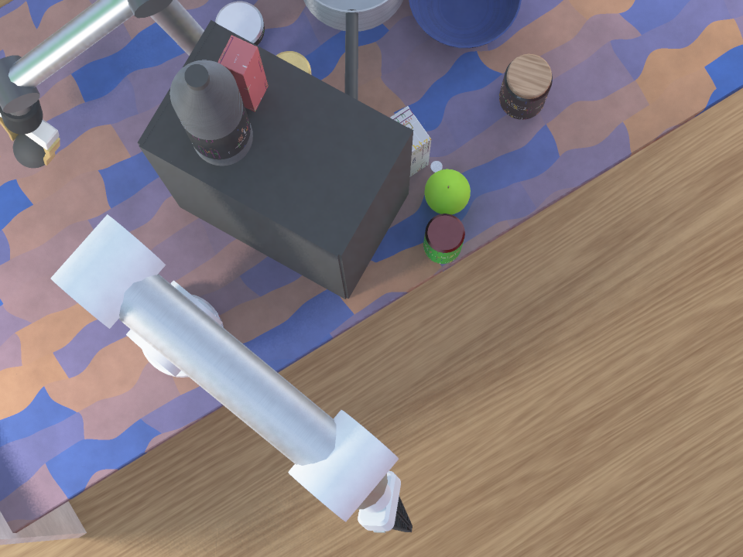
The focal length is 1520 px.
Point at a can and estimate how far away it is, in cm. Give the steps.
Location: (443, 238)
Edge pixels: (425, 234), (462, 243)
Size in pixels = √((462 − 425)² + (243 − 234)²) = 38 px
True size ≈ 6.4 cm
Depth = focal length × true size / size in pixels = 1520 × 6.4 / 38 = 256.0 cm
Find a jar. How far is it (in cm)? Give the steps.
Location: (525, 87)
Edge pixels: (503, 79), (547, 94)
Size in pixels = √((547 − 503)² + (94 − 79)²) = 46 px
True size ≈ 7.7 cm
Depth = focal length × true size / size in pixels = 1520 × 7.7 / 46 = 254.4 cm
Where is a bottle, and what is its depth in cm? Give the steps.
Location: (212, 112)
Edge pixels: (183, 127), (241, 98)
Size in pixels = √((241 − 183)² + (127 − 98)²) = 65 px
True size ≈ 8.8 cm
Depth = focal length × true size / size in pixels = 1520 × 8.8 / 65 = 205.8 cm
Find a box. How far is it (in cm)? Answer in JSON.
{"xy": [245, 70], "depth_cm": 202.5}
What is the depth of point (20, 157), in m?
2.526
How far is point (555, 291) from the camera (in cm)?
324.7
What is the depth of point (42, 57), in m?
2.222
